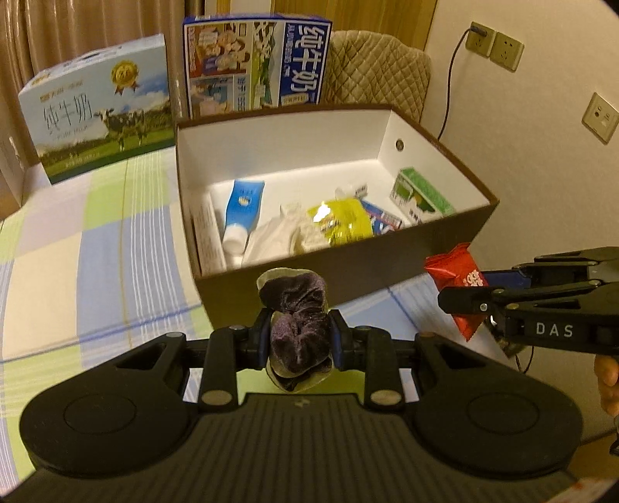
(1) Depth-wise, the yellow packet @ (341, 223) or the dark purple velvet scrunchie @ (296, 321): which comes first?
Solution: The dark purple velvet scrunchie
(2) Find the distance between the surface at (161, 201) and the camera. Measure in cm.
Solution: ~39.0 cm
(3) Which one is closer up, the brown cardboard box @ (348, 283) or the surface at (356, 96)?
Solution: The brown cardboard box @ (348, 283)
(4) Depth reading at the blue tube @ (242, 207)? Measure in cm.
Solution: ~37.6 cm
(5) Is the green carton @ (420, 195) nearer the camera than the surface at (286, 377) is?
Solution: No
(6) If you measured straight from the green carton @ (420, 195) to the blue tube @ (242, 207) with a ruler, what would you get? Measure in cm.
Solution: ~24.6 cm
(7) What's the camera depth reading for the surface at (392, 392)? Measure in cm.
Solution: ~6.2 cm
(8) For the surface at (244, 208) and the surface at (290, 163), which is farther from the camera?
Solution: The surface at (290, 163)
